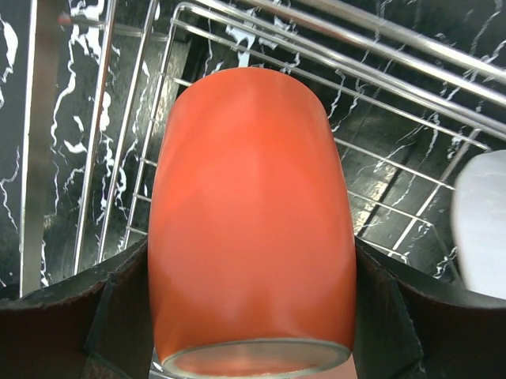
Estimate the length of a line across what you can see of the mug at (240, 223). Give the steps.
Actual size ≈ 7.0 cm
Edge pixels: (149, 224), (351, 222)
Apparent size = sqrt((351 - 149)^2 + (224 - 222)^2) = 202 px
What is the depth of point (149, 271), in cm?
10.0
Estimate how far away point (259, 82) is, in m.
0.117
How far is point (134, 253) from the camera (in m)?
0.104
